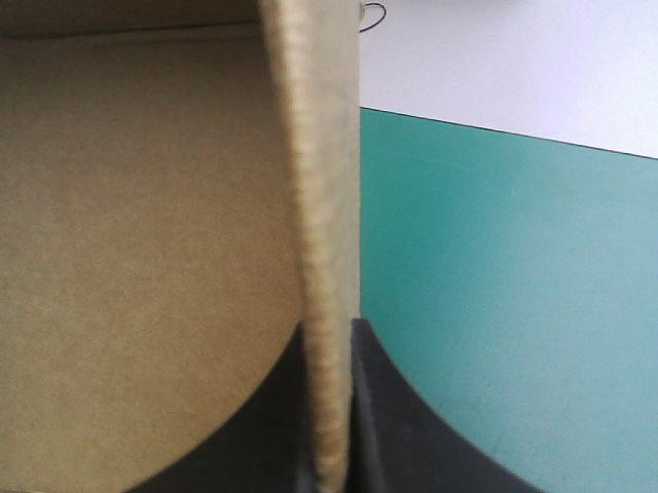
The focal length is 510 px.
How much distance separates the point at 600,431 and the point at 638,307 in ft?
0.336

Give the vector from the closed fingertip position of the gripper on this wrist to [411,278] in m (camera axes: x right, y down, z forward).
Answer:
(0.075, 0.019, 0.342)

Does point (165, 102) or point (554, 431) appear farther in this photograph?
point (554, 431)

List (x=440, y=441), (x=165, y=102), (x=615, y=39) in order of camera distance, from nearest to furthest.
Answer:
1. (x=440, y=441)
2. (x=165, y=102)
3. (x=615, y=39)

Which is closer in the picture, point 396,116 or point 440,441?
point 440,441

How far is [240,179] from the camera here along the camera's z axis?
0.191 meters

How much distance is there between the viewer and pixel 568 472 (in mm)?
354

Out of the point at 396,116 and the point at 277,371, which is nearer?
the point at 277,371

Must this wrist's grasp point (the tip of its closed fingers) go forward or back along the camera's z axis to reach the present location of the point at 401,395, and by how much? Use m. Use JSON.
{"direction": "back", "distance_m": 0.037}

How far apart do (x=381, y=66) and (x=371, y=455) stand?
602mm

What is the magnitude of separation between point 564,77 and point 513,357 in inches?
12.13

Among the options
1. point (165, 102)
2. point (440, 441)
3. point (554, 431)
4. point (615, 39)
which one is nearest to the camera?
point (440, 441)

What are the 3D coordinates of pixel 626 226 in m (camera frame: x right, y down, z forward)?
(0.255, 0.003, 0.437)

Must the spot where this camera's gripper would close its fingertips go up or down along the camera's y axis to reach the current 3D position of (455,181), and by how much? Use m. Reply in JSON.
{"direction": "up", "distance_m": 0.074}

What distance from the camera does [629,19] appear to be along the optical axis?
21.76 inches

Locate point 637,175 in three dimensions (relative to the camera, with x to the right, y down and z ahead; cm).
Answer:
(27.8, -4.3, 45.9)

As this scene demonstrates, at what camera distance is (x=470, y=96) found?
56.1 cm

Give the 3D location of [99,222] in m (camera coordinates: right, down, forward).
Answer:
(-0.091, 0.000, 0.203)

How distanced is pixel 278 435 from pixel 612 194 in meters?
0.467

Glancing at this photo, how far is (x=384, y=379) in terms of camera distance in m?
0.090

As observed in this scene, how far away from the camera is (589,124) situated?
1.638ft

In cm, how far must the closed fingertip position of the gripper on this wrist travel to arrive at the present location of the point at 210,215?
9.2

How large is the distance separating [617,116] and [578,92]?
0.047 meters

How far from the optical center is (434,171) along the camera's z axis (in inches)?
20.59

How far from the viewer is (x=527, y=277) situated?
436 millimetres

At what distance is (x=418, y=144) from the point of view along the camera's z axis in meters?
0.547
